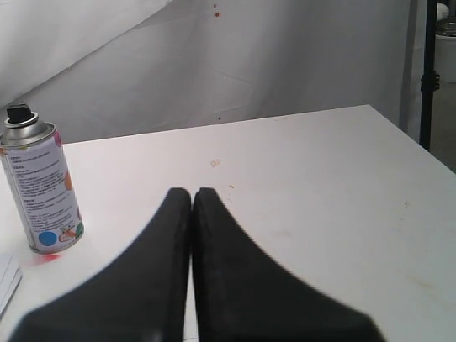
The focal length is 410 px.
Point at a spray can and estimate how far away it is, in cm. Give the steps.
Pixel: (30, 150)
Edge pixels: (15, 105), (64, 249)
Size in pixels = sqrt((64 - 15)**2 + (249 - 105)**2) = 152 px
Real size ~ 16.2 cm
Depth = focal length * real size / size in pixels = 410 * 16.2 / 152 = 43.7 cm
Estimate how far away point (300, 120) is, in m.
0.677
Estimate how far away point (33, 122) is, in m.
0.414
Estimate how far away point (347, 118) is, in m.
0.662
